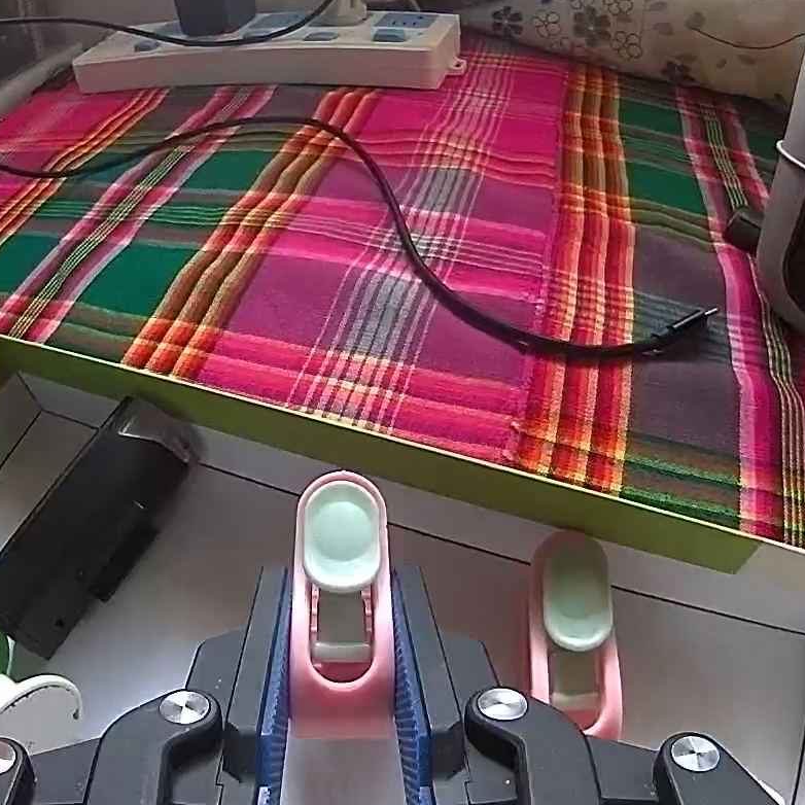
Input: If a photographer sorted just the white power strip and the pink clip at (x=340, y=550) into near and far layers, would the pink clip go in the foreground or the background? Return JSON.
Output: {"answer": "the foreground"}
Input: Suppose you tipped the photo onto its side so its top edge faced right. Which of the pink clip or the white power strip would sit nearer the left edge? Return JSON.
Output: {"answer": "the pink clip"}
